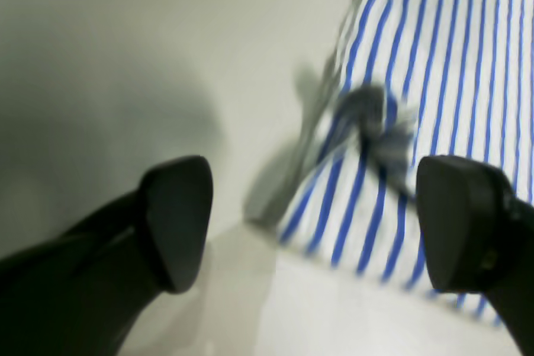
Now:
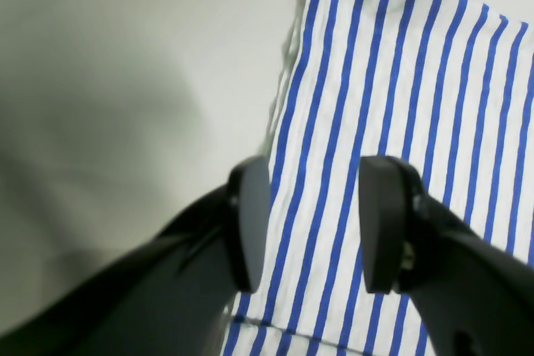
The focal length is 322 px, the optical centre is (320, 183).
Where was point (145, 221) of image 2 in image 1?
[193, 141]
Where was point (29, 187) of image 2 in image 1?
[59, 67]
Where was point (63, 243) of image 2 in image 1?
[83, 139]
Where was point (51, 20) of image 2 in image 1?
out of view
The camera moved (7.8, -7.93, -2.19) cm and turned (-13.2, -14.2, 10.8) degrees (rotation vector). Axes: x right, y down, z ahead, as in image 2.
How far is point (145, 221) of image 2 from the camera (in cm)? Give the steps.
In image 1: (193, 141)
Lens distortion: small
With the camera's turn undone = (193, 141) rotated by (13.2, 14.2, -10.8) degrees = (262, 85)
Disparity in y = 85 - 221 = -136 px
Pixels from centre = 85 - 183 = -98 px
Depth = (focal length * move down - pixels from centre * move ahead) / disparity = (322 * (-7.93) - (-98) * (-2.19)) / (-136) = (-2553.46 - 214.62) / (-136) = -2768.08 / (-136) = 20.4 cm
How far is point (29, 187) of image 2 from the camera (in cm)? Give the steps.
In image 1: (59, 67)
Lens distortion: small
With the camera's turn undone = (59, 67) rotated by (13.2, 14.2, -10.8) degrees = (134, 45)
Disparity in y = 45 - 187 = -142 px
Pixels from centre = 45 - 183 = -138 px
Depth = (focal length * move down - pixels from centre * move ahead) / disparity = (322 * (-7.93) - (-138) * (-2.19)) / (-142) = (-2553.46 - 302.22) / (-142) = -2855.68 / (-142) = 20.1 cm
